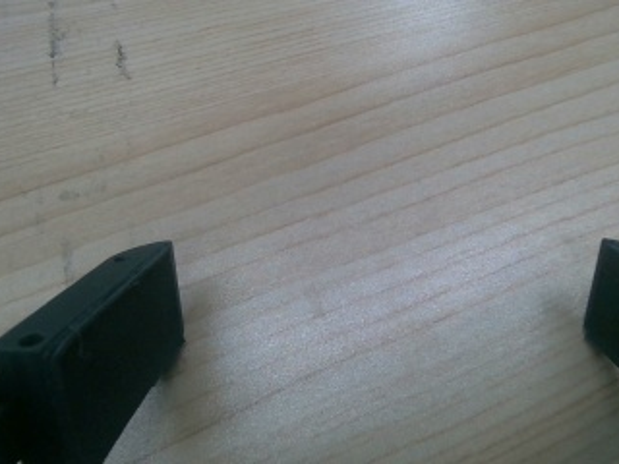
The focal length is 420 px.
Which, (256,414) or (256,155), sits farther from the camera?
(256,155)

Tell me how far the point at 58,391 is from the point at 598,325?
0.098m

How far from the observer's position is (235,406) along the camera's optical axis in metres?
0.094

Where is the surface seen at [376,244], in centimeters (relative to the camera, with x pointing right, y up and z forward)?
(1.7, -0.3, 10.8)

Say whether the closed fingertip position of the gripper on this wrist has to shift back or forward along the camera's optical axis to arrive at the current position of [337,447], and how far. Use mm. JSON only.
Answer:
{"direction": "back", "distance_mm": 24}

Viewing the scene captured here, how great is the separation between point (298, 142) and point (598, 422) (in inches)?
4.00

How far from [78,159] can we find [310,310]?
82 millimetres

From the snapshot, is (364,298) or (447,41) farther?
(447,41)

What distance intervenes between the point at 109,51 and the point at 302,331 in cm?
11.6

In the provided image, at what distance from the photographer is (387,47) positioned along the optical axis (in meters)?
0.138

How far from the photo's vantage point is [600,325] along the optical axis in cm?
8.2

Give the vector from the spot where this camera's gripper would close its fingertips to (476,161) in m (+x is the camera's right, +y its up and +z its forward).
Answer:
(0.030, 0.028, 0.004)

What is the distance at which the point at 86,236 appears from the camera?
0.115m

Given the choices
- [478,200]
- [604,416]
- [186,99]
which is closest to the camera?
[604,416]

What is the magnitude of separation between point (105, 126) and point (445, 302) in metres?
0.111

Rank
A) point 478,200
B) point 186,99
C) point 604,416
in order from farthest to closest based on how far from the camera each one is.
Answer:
point 186,99 → point 478,200 → point 604,416

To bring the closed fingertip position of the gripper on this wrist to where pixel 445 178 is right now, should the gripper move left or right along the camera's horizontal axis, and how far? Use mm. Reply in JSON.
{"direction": "right", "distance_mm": 21}

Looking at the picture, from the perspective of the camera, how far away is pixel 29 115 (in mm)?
135

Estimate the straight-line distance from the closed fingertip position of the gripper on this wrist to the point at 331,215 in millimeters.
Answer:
17

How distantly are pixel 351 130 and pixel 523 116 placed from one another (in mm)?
52

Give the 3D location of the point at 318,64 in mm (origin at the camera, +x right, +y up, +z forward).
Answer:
(3, 54, 137)

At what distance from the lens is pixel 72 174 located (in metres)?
0.124

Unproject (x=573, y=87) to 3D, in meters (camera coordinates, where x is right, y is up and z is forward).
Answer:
(0.083, 0.046, 0.126)

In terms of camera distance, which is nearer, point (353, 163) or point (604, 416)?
point (604, 416)

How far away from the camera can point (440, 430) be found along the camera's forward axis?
0.290 ft

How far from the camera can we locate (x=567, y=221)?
0.107 m

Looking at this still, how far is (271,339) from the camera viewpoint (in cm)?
10.0
